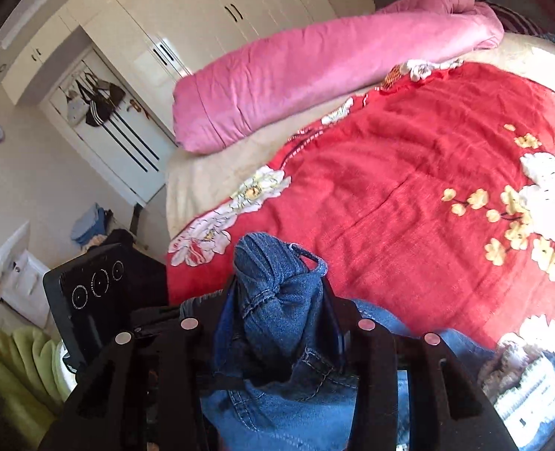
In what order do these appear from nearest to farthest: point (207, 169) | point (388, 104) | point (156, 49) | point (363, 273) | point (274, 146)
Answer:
point (363, 273)
point (388, 104)
point (274, 146)
point (207, 169)
point (156, 49)

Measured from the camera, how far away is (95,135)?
6.056 ft

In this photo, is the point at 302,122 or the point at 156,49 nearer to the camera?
the point at 302,122

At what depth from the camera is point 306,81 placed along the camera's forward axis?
1.454ft

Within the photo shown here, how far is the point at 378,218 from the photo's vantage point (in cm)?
21.1

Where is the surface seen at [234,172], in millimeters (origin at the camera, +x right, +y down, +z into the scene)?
(-88, -108, 452)

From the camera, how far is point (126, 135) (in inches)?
81.65

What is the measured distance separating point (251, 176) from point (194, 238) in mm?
148

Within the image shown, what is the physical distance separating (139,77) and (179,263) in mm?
2147

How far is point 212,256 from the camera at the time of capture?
0.963 feet

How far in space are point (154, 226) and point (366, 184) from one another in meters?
2.378

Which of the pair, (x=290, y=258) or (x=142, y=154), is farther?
(x=142, y=154)

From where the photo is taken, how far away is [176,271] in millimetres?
281

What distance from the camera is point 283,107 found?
19.37 inches

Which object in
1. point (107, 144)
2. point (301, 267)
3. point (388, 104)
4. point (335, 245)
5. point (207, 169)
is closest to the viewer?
point (301, 267)

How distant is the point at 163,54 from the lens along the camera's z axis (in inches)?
55.82

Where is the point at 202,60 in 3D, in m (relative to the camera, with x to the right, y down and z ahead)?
(-0.690, -1.515, 1.611)

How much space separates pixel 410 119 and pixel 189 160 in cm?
65.0

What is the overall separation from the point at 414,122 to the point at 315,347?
0.945 feet

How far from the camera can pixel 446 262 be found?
0.146 m

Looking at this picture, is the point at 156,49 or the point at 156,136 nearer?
the point at 156,49

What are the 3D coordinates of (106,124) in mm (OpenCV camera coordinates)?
(-1944, -1151, 1860)

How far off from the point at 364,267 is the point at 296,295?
10.4 cm
